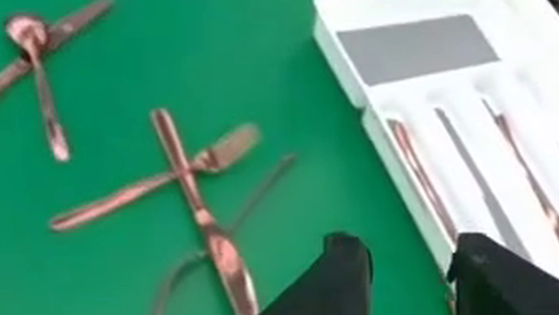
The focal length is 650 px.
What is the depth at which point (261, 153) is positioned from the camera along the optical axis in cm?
58.6

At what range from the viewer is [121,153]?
552 mm

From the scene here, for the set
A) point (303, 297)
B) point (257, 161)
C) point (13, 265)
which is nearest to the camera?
point (303, 297)

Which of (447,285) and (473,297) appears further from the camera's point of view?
(447,285)

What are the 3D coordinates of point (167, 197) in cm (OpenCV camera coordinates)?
(-8.9, 3.2, 54.0)

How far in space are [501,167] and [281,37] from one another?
0.260 metres

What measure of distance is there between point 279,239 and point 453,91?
0.865 ft

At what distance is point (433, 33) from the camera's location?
727mm

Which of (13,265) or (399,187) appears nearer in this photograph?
(13,265)

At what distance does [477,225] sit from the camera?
0.586 m

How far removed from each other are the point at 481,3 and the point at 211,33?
1.097 feet

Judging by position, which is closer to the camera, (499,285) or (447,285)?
(499,285)

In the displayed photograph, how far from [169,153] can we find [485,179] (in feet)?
0.987

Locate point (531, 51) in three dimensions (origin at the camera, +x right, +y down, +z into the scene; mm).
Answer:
(295, -124, 731)

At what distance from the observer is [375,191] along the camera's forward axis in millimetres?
594

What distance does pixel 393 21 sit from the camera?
0.714 meters

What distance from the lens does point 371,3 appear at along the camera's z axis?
685 mm

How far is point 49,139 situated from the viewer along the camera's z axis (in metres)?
0.542

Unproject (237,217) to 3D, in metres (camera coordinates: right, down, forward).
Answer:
(-0.033, 0.050, 0.546)

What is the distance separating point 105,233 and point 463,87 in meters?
0.392

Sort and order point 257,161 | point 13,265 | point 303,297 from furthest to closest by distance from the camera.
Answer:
point 257,161 > point 13,265 > point 303,297

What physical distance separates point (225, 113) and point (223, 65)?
0.189 feet

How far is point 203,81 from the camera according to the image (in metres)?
0.615
